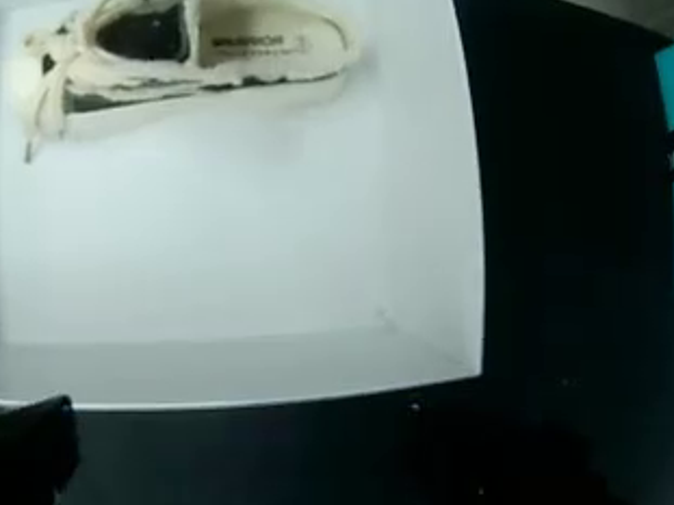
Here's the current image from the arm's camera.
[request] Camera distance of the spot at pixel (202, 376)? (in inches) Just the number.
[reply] 9.3
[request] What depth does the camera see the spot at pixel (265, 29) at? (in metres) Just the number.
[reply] 0.306
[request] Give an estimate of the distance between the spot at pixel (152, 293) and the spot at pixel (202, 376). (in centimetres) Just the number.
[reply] 10.7
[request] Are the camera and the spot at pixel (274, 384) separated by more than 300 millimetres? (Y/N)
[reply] N
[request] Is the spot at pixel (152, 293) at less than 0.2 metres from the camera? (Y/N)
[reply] N
